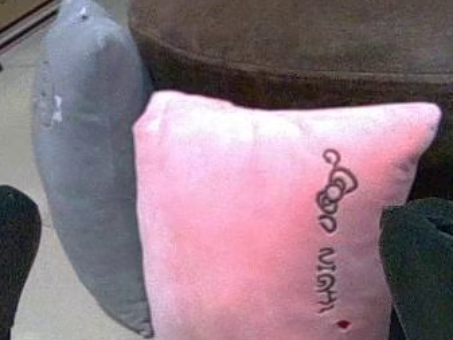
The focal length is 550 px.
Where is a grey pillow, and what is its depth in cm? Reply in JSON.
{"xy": [92, 89], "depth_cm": 54.6}
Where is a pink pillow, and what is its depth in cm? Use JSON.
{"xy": [261, 203], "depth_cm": 41.5}
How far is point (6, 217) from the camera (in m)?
0.086
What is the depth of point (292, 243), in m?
0.403
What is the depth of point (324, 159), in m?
0.396
